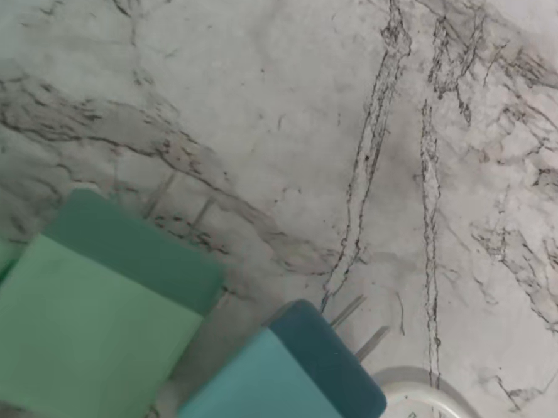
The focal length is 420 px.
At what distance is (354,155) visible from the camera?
0.505 feet

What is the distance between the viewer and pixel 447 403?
139mm

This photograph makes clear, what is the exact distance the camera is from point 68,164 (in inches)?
5.35

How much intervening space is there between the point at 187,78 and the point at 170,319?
2.95 inches

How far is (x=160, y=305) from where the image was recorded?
10.9cm

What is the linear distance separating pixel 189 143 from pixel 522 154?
13.7 cm

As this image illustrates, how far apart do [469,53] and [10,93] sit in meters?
0.162

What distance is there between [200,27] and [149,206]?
5.9cm

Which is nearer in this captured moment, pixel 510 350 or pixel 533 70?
pixel 510 350

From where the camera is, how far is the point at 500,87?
0.175 metres

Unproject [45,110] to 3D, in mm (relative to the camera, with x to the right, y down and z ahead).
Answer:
(-61, -25, 139)

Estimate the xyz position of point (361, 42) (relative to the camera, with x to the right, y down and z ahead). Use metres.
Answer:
(0.033, -0.061, 0.165)

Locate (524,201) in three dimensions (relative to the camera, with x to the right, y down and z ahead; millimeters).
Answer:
(107, -3, 165)

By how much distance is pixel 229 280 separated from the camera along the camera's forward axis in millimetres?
137

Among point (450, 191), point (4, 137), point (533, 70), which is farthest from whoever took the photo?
point (533, 70)

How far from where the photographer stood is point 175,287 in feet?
0.362

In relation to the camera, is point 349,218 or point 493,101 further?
point 493,101

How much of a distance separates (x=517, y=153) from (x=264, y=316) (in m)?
0.127

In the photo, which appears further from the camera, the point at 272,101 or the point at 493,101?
the point at 493,101

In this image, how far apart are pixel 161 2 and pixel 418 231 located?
112 millimetres

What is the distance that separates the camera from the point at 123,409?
4.17 inches

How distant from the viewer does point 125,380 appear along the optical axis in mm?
106

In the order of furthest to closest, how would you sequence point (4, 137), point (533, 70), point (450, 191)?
point (533, 70) → point (450, 191) → point (4, 137)
